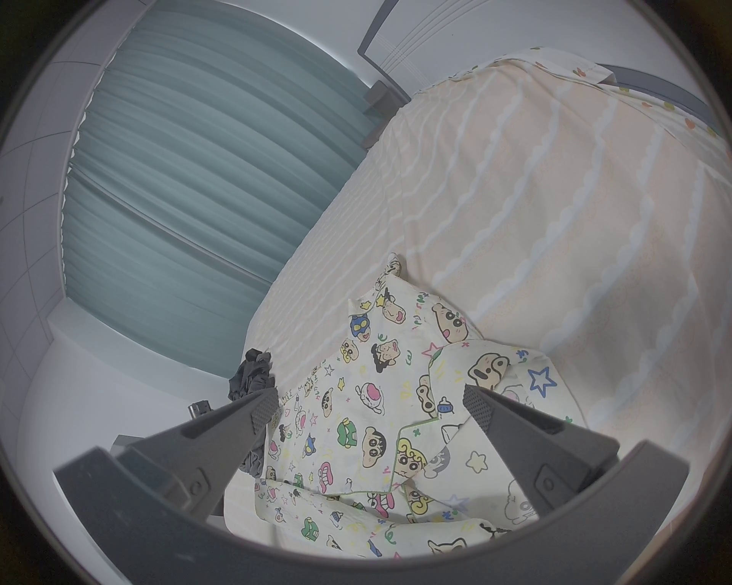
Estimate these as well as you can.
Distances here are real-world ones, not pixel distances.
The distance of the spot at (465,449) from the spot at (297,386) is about 39.0 centimetres.
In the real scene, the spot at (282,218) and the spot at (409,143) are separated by 120.6 centimetres, point to point.
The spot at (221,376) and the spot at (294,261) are 215.1 centimetres apart.
